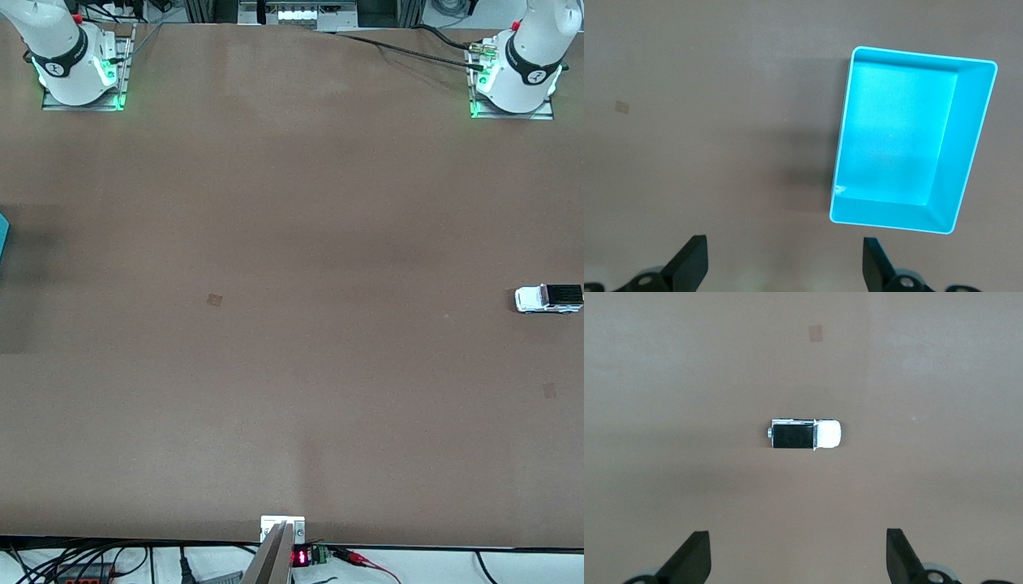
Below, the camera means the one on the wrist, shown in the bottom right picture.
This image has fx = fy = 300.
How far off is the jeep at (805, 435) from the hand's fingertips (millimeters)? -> 359
